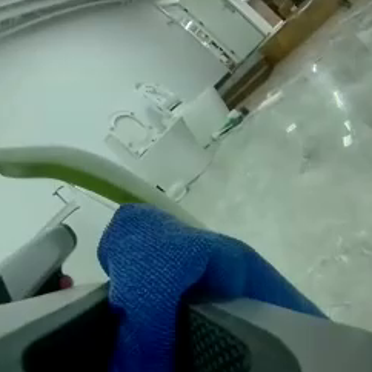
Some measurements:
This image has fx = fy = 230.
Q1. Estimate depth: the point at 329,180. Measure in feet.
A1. 1.7 ft.

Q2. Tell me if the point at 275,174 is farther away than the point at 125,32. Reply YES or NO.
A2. NO.

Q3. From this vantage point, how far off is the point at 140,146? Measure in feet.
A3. 5.7 ft.

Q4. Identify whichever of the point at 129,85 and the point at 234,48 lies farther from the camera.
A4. The point at 234,48.

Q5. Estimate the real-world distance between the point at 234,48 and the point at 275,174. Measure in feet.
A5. 15.0 ft.

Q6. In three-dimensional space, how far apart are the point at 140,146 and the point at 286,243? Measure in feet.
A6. 4.7 ft.

